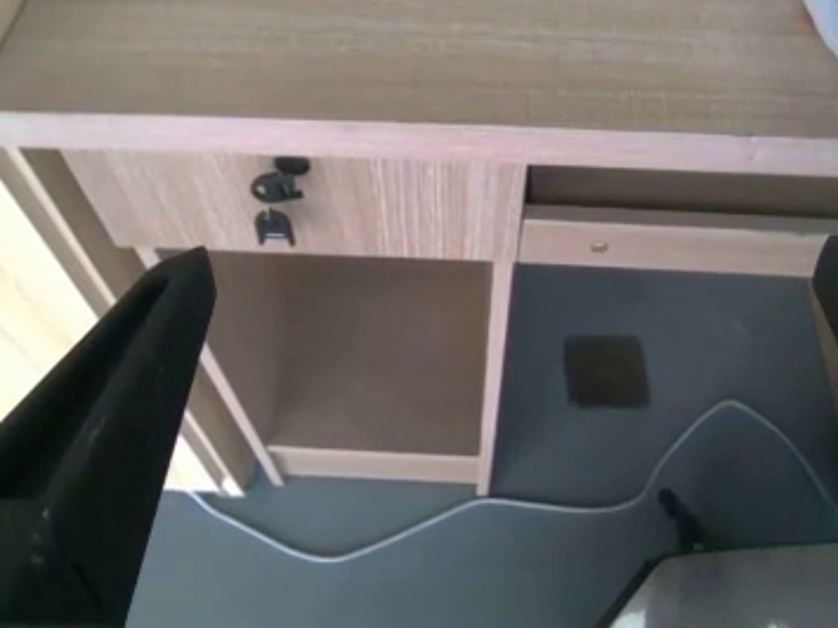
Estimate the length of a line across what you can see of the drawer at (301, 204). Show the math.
True span: about 28.2 cm
Edge pixels: (89, 197), (521, 213)
Span in pixels = sqrt((521 - 89)^2 + (213 - 197)^2) = 432 px
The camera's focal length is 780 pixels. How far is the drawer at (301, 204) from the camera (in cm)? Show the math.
Distance from the camera = focal length * true span / span in pixels = 780 * 28.2 / 432 = 50.9 cm
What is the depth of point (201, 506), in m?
1.025
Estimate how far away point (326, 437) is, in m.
0.942
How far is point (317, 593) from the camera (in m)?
0.960
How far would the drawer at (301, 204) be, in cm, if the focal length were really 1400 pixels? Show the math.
Distance from the camera = focal length * true span / span in pixels = 1400 * 28.2 / 432 = 91.4 cm
